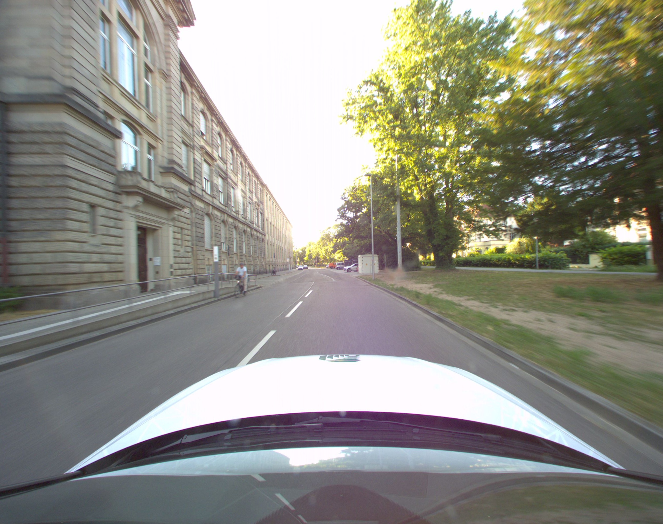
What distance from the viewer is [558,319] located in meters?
5.56

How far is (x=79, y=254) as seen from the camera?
8.31 meters

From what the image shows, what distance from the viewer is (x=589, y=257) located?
26396mm

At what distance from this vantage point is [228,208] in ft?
84.6

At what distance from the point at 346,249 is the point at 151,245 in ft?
180

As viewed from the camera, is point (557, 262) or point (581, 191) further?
point (557, 262)

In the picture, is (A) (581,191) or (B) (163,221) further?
(B) (163,221)

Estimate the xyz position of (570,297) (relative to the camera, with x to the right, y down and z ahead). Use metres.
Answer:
(7.13, 1.12, 7.57)

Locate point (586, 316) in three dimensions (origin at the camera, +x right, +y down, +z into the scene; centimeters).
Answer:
(560, 123, 555)

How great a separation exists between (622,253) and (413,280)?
53.0ft

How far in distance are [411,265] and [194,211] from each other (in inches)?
983

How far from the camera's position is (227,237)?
2543 cm

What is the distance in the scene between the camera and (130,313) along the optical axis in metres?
7.03

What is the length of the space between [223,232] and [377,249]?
85.9 feet

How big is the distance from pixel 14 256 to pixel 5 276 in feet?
2.13

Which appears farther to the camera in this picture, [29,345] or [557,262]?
[557,262]

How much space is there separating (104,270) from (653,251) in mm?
21170

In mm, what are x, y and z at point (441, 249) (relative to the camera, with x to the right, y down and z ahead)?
(9282, -945, 21846)

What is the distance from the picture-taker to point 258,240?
129 ft

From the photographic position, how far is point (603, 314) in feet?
18.4

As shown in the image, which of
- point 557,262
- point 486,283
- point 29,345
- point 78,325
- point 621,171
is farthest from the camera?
point 557,262

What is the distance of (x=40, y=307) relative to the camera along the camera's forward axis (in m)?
7.82

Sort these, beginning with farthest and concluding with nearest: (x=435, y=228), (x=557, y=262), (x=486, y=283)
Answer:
(x=557, y=262), (x=435, y=228), (x=486, y=283)
